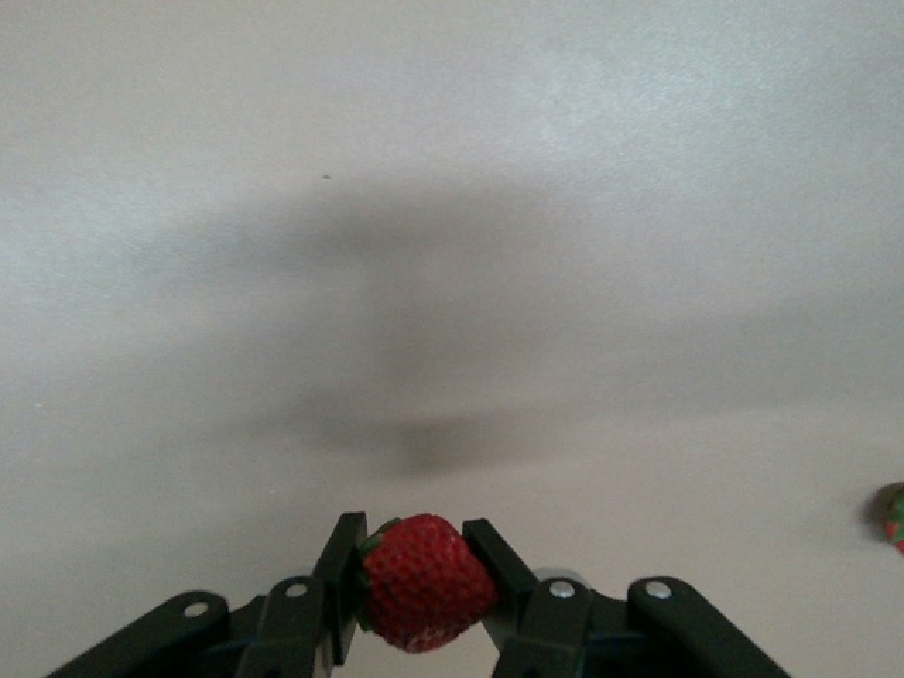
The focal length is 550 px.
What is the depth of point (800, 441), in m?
0.240
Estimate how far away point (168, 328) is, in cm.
24.7
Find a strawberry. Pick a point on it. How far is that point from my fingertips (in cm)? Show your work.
Where the fingertips would meet: at (419, 540), depth ≈ 16.4 cm
Strawberry: at (428, 589), depth ≈ 12.6 cm
Forward = object depth - fingertip depth = 12.6 - 16.4 = -3.8 cm
Right of the fingertips ≈ 0.5 cm
Down from the fingertips ≈ -0.2 cm
Straight-line distance = √(forward² + right² + down²) = √((-3.8)² + 0.5² + (-0.2)²) = 3.8 cm
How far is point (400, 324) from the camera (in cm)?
23.8
